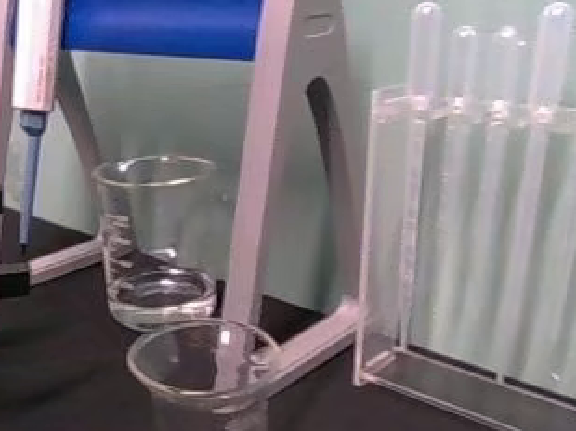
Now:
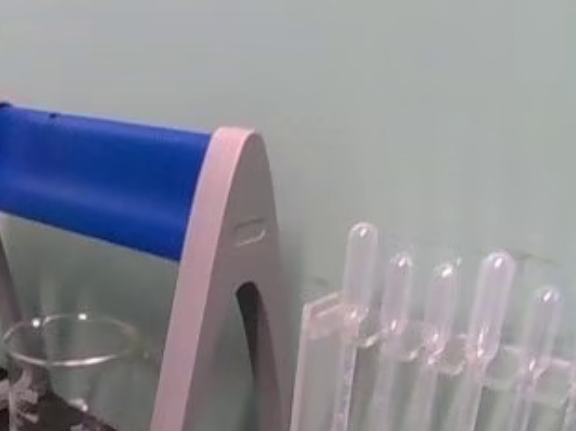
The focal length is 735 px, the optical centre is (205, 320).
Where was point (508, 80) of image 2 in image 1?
out of view
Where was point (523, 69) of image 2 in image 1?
out of view
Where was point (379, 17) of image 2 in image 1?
out of view
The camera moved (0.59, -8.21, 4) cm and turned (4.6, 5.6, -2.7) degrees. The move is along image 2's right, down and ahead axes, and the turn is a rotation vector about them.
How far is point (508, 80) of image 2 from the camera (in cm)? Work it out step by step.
Match in image 1: out of view, so can't triangulate
Depth by eye ≈ 35.5 cm
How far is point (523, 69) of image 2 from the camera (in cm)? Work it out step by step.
Match in image 1: out of view, so can't triangulate
Depth by eye ≈ 34.9 cm
